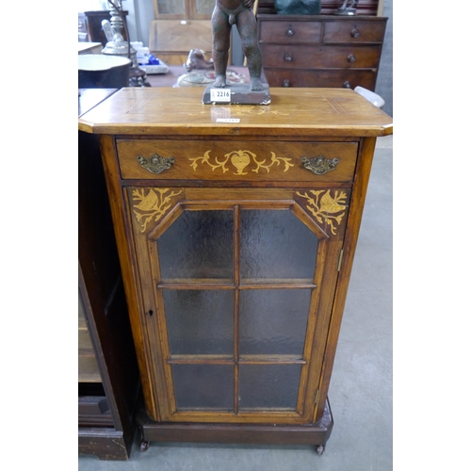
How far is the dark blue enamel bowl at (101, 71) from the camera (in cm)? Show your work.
Opposite edges: (78, 71), (129, 71)
Real span ≈ 14.6 cm
Span in the image = 129 - 78 = 51 px
Focal length ≈ 380 px
Distance from the camera = focal length × real span / span in the image = 380 × 14.6 / 51 = 108.8 cm
